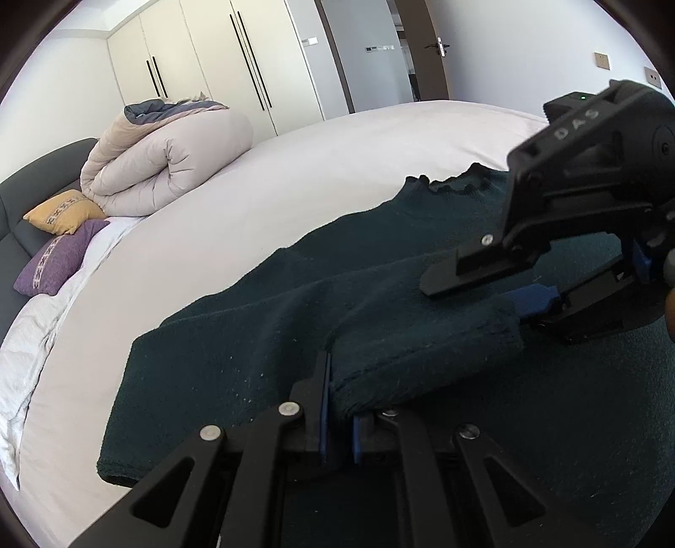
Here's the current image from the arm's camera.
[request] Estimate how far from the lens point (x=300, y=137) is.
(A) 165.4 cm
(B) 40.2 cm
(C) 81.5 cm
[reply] (C) 81.5 cm
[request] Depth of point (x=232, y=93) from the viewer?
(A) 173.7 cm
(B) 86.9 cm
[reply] (A) 173.7 cm
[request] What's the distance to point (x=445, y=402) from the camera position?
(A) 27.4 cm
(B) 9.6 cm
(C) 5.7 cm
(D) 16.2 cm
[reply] (B) 9.6 cm
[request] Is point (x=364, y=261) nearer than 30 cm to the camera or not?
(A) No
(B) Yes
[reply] (B) Yes
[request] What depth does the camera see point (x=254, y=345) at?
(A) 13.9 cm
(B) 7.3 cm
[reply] (A) 13.9 cm
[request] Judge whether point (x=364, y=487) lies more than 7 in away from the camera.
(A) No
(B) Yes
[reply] (A) No
